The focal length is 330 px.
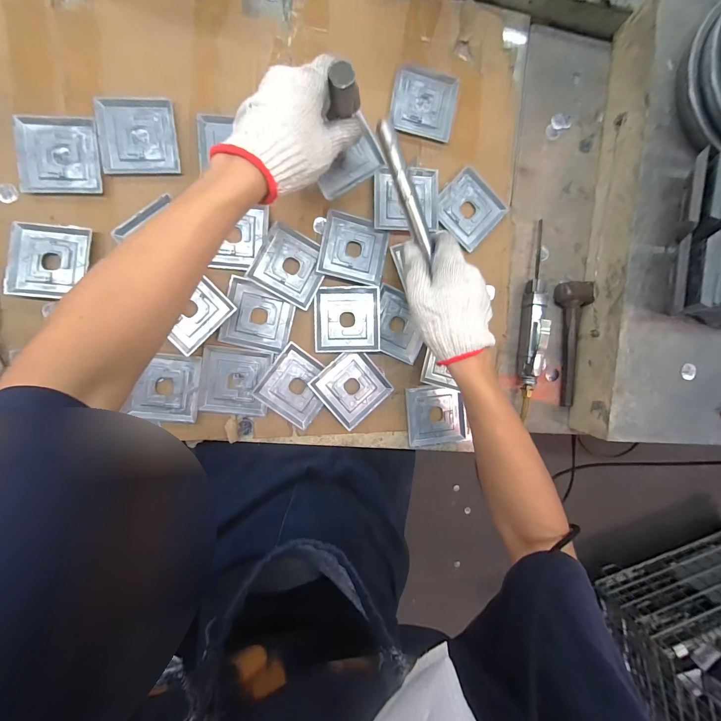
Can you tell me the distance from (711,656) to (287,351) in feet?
5.283

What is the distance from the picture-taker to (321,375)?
45.3 cm

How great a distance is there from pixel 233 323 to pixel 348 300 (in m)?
0.159

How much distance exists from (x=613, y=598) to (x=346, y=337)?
1.343 m

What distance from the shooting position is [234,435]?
0.451m

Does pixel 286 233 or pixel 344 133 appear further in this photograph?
pixel 286 233

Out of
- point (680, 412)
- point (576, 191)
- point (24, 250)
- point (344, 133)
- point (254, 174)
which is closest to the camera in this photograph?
point (254, 174)

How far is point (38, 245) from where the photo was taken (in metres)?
0.398

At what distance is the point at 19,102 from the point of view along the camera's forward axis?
388mm

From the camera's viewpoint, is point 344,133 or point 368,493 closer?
point 344,133

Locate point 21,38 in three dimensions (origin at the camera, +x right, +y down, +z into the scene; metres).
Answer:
(-0.400, -0.380, 0.385)

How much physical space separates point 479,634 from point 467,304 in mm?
313

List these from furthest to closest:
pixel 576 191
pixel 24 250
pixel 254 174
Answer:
pixel 576 191 → pixel 24 250 → pixel 254 174

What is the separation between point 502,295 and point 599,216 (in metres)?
0.191

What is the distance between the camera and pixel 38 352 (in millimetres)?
212

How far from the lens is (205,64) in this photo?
0.419m

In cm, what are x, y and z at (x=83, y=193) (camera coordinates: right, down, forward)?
(-34.3, -20.7, 40.5)

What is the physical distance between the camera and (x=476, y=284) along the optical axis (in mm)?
340

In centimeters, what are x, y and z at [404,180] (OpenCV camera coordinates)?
(4.7, -19.0, 34.5)

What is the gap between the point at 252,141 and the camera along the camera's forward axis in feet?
0.922

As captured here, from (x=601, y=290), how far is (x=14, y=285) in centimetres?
77.5

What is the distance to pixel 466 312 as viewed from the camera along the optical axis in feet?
1.088

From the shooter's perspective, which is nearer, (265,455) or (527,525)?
(527,525)
